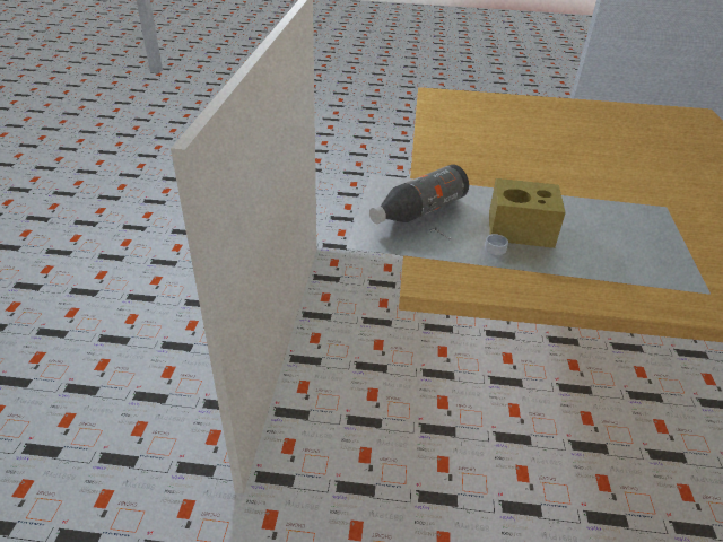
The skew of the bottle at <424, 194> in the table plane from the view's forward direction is 48 degrees.
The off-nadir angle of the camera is 52 degrees.
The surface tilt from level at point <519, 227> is 90 degrees.
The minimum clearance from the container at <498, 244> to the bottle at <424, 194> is 0.114 m.
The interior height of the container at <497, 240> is 0.014 m.
